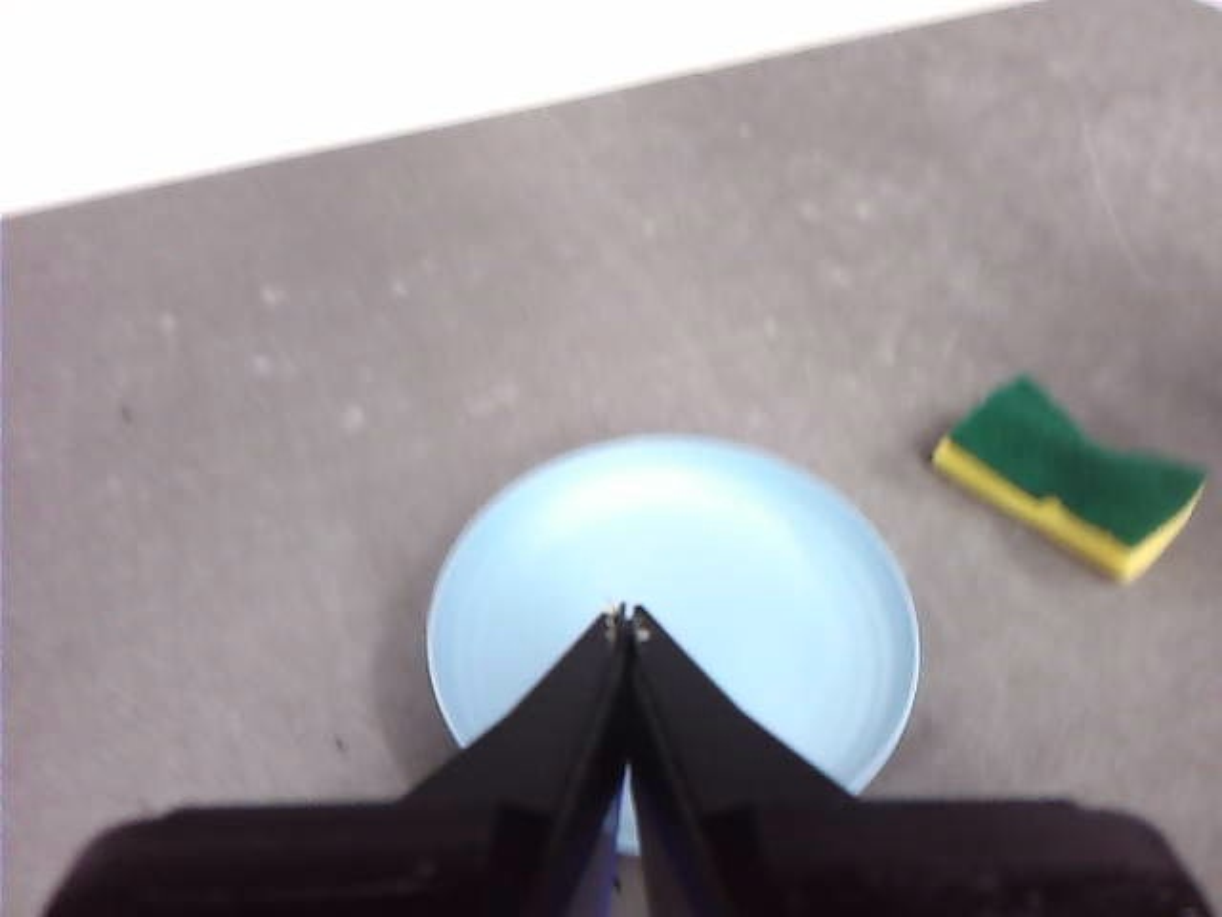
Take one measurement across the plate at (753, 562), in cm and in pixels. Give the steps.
Actual span ≈ 20.1 cm
Edges: (439, 573), (917, 631)
Apparent span = sqrt((917 - 439)^2 + (631 - 573)^2) = 482 px
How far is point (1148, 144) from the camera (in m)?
0.69
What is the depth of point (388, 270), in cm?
58.6
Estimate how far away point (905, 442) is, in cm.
46.2
